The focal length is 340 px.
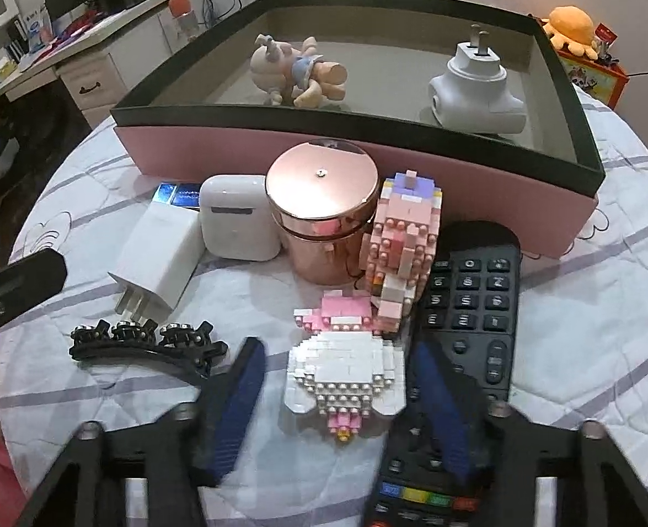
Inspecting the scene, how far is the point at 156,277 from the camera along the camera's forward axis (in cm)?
15.2

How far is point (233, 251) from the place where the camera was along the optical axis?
0.17 m

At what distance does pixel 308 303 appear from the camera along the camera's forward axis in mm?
156

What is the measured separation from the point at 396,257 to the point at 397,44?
0.905ft

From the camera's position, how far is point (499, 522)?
3.9 centimetres

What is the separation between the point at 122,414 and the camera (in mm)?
132

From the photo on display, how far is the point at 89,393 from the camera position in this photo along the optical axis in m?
0.14

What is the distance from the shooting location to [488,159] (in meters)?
0.12

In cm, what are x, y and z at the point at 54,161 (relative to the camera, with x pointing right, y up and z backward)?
(-134.7, 50.0, -124.4)

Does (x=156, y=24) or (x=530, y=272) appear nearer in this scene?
(x=530, y=272)

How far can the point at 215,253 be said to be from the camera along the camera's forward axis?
0.17 m

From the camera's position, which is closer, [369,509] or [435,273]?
[369,509]

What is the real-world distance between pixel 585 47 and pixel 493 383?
103.8 cm

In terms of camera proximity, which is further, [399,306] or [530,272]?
[530,272]

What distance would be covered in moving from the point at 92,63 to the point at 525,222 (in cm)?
115.3

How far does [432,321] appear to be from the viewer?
12.9 cm

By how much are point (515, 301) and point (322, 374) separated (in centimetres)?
8.6

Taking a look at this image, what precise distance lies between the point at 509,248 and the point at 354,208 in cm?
7.9

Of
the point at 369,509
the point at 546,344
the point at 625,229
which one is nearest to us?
the point at 369,509

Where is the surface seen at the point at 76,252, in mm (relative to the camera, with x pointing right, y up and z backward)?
(-172, 7, -190)

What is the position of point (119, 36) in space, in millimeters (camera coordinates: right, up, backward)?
(-625, 675, -714)

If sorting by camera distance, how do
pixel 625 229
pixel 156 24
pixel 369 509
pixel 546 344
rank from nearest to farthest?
pixel 369 509 → pixel 546 344 → pixel 625 229 → pixel 156 24

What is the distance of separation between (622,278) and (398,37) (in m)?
0.29
